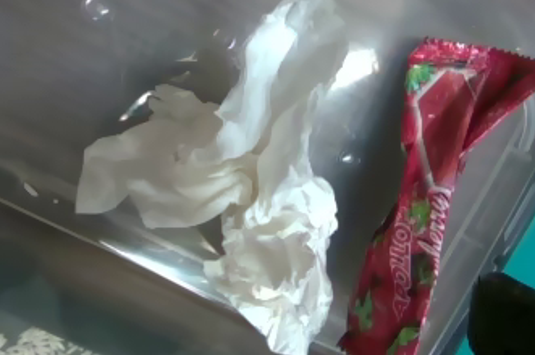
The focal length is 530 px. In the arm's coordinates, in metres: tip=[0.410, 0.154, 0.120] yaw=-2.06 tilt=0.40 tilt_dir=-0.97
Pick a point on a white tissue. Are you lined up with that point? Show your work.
White tissue: pixel (210, 162)
Where the gripper would land: (169, 182)
Offset right in the image ≈ 0.012 m
Offset up in the image ≈ 0.009 m
Image right, in the arm's axes = (cos(yaw), sin(yaw)) = (cos(-2.06), sin(-2.06)) = (-0.470, -0.883)
Image up, in the arm's axes = (-sin(yaw), cos(yaw)) = (0.883, -0.470)
Move = offset right * image right + offset up * image up = 0.012 * (-0.470, -0.883) + 0.009 * (0.883, -0.470) = (0.002, -0.015) m
Target = tip + move = (0.410, 0.154) + (0.002, -0.015) = (0.412, 0.139) m
Distance to move = sqrt(0.002^2 + (-0.015)^2) = 0.015 m
Lined up (within 0.02 m)? 0.015 < 0.02, so yes
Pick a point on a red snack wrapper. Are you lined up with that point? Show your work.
Red snack wrapper: pixel (469, 81)
Where the gripper would land: (169, 182)
Offset right in the image ≈ 0.126 m
Offset up in the image ≈ 0.034 m
Image right, in the arm's axes = (cos(yaw), sin(yaw)) = (cos(-2.06), sin(-2.06)) = (-0.470, -0.883)
Image up, in the arm's axes = (-sin(yaw), cos(yaw)) = (0.883, -0.470)
Move = offset right * image right + offset up * image up = 0.126 * (-0.470, -0.883) + 0.034 * (0.883, -0.470) = (-0.029, -0.127) m
Target = tip + move = (0.410, 0.154) + (-0.029, -0.127) = (0.381, 0.027) m
Distance to move = sqrt((-0.029)^2 + (-0.127)^2) = 0.130 m
Lined up (within 0.02 m)? 0.130 >= 0.02, so no
